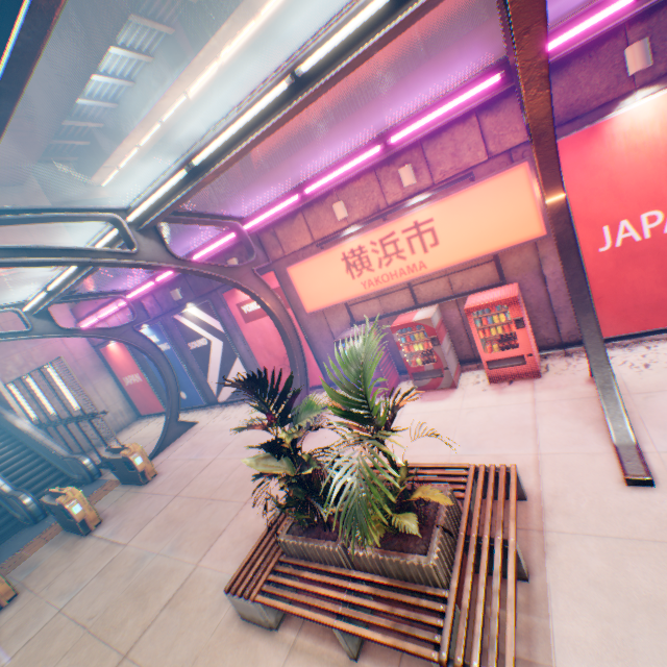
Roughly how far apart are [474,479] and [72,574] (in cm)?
960

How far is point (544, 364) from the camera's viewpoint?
26.1ft

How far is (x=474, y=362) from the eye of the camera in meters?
9.17

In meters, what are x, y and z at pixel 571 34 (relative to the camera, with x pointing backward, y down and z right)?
(-5.17, -4.63, 3.69)

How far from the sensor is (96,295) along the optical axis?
41.1ft

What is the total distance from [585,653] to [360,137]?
9480 mm

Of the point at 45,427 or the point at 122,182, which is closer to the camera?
the point at 45,427

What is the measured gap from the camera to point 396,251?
8594mm

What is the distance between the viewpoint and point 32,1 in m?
2.24

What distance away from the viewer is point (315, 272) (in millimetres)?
9945

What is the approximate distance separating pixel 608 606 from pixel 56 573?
37.3ft

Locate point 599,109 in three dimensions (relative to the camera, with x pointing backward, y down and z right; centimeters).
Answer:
(-613, -411, 490)

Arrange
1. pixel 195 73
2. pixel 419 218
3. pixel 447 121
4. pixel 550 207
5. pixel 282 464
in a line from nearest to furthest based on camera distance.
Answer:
pixel 282 464 → pixel 550 207 → pixel 447 121 → pixel 419 218 → pixel 195 73

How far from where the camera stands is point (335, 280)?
9.76 metres

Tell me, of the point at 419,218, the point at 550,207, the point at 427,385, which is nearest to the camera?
the point at 550,207

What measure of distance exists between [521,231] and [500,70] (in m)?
3.00

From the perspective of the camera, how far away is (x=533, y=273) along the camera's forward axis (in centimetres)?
769

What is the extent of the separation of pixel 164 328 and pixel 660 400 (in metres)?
16.1

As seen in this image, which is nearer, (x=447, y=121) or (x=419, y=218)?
(x=447, y=121)

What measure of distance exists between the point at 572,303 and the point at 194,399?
15351mm

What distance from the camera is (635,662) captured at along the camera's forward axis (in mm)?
3068

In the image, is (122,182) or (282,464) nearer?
(282,464)

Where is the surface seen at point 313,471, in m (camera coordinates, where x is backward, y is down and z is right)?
(-4.44, 1.84, -0.27)
